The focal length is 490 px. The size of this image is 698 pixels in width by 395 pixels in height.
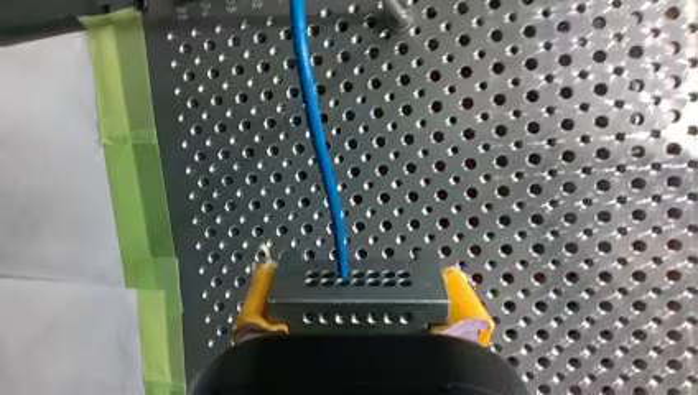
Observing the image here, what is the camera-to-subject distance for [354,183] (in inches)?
13.94

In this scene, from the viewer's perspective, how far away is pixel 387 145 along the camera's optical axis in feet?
1.130

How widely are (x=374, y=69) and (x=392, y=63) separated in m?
0.013

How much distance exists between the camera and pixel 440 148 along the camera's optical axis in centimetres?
33.6

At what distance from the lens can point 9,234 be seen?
43.9 centimetres

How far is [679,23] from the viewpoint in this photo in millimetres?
293

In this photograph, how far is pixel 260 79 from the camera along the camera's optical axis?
1.178 ft

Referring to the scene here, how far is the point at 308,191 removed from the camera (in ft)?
1.193

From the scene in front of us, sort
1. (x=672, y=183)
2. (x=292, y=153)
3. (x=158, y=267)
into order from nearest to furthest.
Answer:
(x=672, y=183), (x=292, y=153), (x=158, y=267)

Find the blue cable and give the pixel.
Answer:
(321, 148)

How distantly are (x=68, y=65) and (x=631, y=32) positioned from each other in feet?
1.331

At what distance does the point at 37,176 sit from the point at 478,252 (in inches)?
14.45

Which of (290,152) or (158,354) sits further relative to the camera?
(158,354)

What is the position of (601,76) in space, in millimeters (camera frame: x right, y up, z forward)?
(154, 83, 307)

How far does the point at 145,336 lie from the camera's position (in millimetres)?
419

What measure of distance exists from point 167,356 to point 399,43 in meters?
0.311

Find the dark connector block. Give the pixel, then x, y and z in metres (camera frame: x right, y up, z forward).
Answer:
[358, 290], at (0.002, -0.018, 0.113)

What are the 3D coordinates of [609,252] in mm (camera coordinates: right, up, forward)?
(167, -27, 321)

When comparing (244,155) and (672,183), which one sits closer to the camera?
(672,183)
